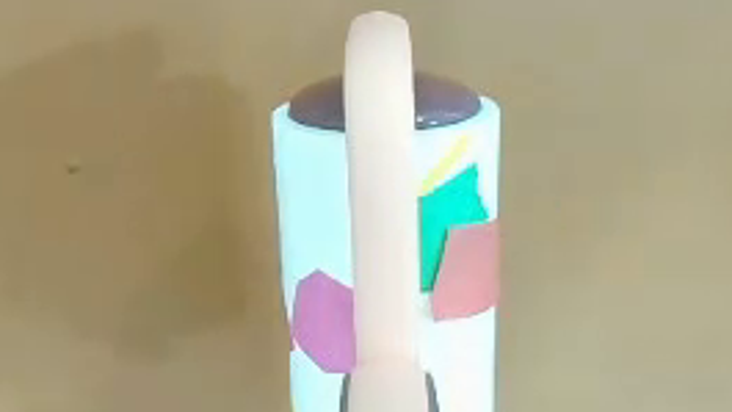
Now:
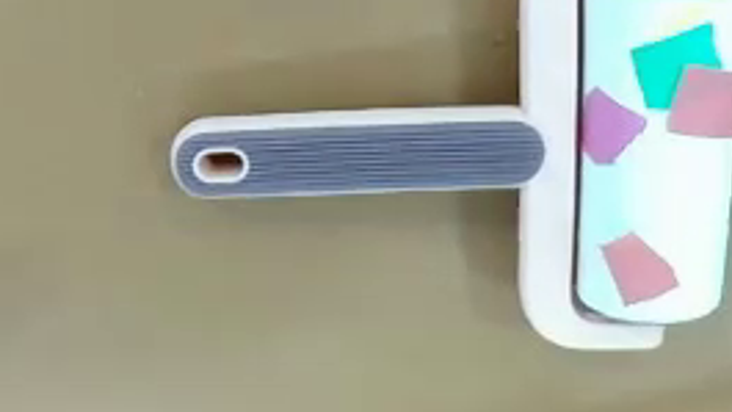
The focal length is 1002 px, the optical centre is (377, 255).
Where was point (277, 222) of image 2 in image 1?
out of view
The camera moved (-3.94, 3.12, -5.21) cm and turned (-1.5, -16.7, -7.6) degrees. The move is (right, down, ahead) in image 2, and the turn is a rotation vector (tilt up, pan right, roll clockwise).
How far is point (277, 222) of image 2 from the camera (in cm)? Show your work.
Match in image 1: out of view, so can't triangulate
Depth ≈ 32.2 cm
